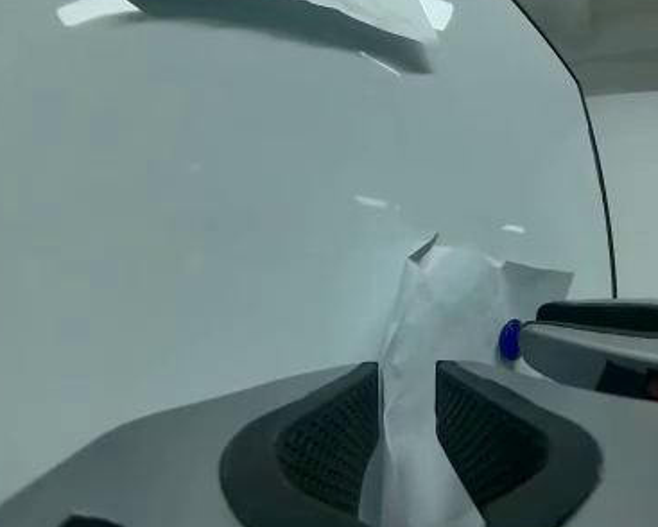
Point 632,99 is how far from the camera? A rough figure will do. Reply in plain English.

Close to 29 inches.

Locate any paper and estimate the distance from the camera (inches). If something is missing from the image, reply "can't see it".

427,361, 5 inches

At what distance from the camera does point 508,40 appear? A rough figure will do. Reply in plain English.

9 inches or so.

